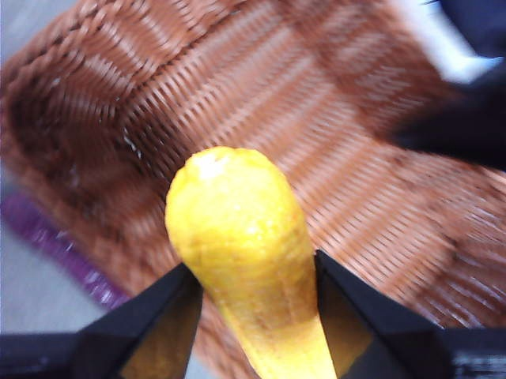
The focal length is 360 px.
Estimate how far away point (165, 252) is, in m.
0.24
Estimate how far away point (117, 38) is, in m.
0.22
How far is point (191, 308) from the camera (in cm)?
11.2
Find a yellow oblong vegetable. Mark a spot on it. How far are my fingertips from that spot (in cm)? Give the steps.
Where the fingertips would meet: pixel (258, 262), depth ≈ 13.3 cm
Yellow oblong vegetable: pixel (240, 252), depth ≈ 9.2 cm
Ahead = object depth − fingertip depth = 9.2 − 13.3 = -4.1 cm
Right of the fingertips ≈ -0.5 cm
Down from the fingertips ≈ -1.1 cm
Straight-line distance = √(ahead² + right² + down²) = √((-4.1)² + (-0.5)² + (-1.1)²) = 4.3 cm
